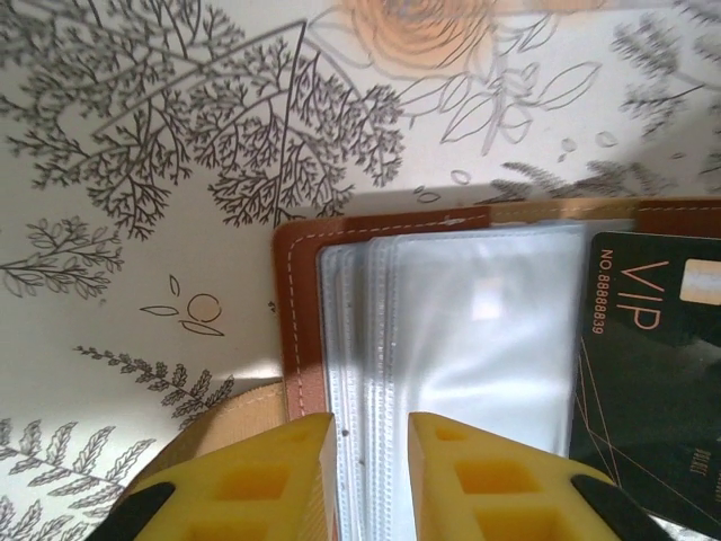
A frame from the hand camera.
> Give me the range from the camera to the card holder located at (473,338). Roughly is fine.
4 inches.
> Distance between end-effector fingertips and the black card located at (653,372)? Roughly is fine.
3 inches.
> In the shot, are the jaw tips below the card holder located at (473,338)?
Yes.
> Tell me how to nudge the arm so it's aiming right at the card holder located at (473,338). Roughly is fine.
1 inch to the right / 0 inches up.
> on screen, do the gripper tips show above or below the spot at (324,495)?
In the picture, the gripper tips are above the spot at (324,495).
